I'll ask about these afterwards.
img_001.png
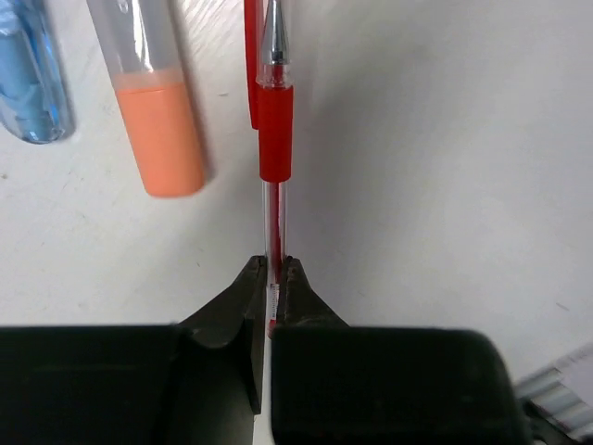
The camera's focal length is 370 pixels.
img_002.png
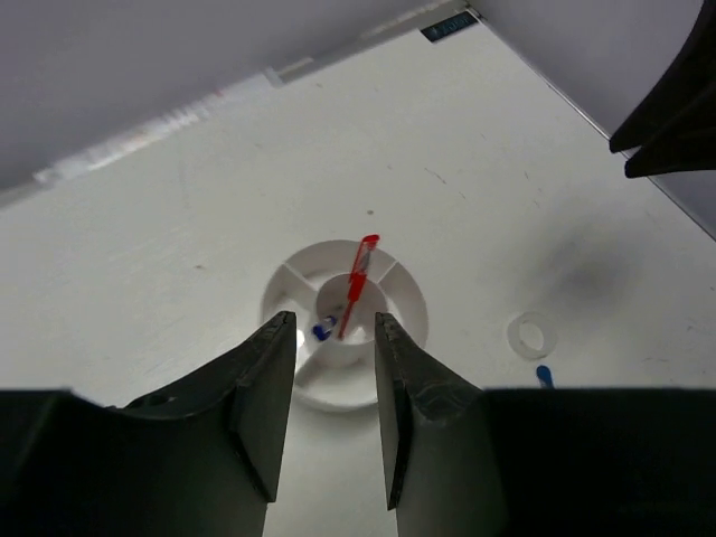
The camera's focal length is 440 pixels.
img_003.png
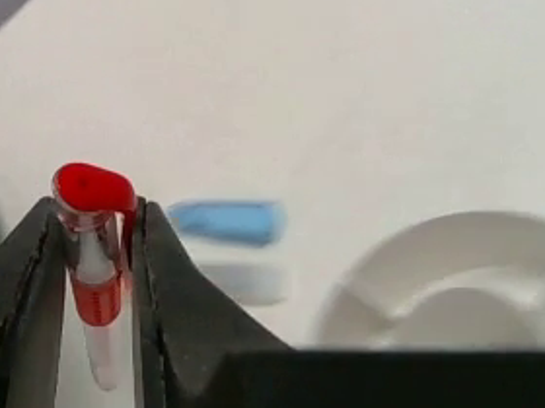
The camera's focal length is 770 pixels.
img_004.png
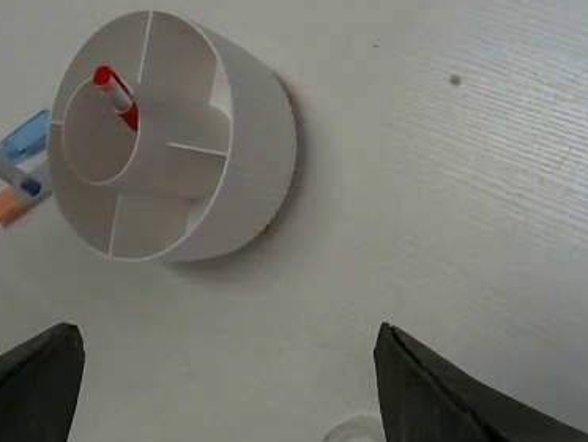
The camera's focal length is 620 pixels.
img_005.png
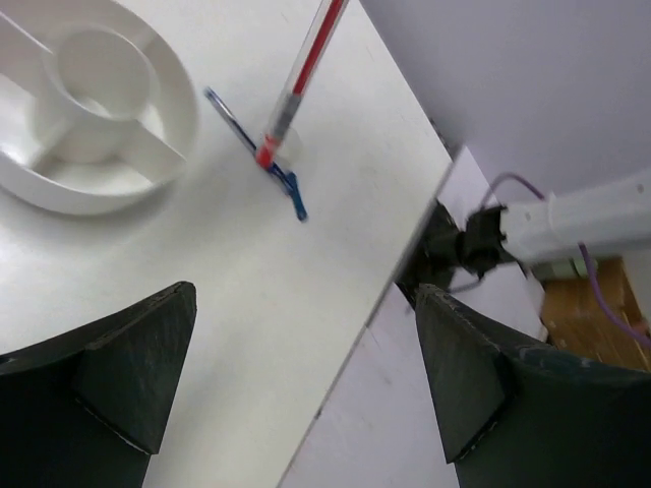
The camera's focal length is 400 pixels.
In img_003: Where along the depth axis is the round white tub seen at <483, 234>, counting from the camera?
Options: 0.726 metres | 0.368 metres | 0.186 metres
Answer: 0.368 metres
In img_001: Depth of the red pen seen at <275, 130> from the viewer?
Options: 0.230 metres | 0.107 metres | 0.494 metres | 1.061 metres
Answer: 0.107 metres
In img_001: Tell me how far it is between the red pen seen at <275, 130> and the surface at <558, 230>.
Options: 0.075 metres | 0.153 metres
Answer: 0.153 metres
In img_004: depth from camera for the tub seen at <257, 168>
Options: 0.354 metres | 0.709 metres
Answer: 0.354 metres
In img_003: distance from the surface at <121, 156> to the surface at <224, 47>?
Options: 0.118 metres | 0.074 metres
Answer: 0.118 metres
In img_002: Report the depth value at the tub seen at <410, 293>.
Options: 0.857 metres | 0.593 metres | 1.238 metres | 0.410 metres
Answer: 0.410 metres
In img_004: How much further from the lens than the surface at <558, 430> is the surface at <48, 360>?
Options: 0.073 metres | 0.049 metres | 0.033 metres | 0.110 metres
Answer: 0.033 metres
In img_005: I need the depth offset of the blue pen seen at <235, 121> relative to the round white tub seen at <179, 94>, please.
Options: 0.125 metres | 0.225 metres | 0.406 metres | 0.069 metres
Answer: 0.125 metres
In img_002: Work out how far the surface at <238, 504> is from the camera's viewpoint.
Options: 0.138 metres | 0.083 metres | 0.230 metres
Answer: 0.083 metres
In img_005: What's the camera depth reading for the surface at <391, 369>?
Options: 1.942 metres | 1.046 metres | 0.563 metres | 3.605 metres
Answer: 0.563 metres
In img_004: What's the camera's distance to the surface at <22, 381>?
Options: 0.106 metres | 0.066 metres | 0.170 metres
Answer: 0.106 metres
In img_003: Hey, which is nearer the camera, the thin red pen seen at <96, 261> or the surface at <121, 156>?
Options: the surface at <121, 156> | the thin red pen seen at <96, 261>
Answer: the thin red pen seen at <96, 261>
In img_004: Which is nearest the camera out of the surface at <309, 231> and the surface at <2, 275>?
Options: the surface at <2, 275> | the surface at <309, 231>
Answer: the surface at <309, 231>
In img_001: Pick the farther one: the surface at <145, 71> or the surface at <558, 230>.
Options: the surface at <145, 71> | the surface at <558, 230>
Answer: the surface at <558, 230>
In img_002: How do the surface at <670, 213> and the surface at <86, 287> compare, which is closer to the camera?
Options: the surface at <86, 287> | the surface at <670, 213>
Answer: the surface at <86, 287>
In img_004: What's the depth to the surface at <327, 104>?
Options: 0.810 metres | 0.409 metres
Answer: 0.409 metres
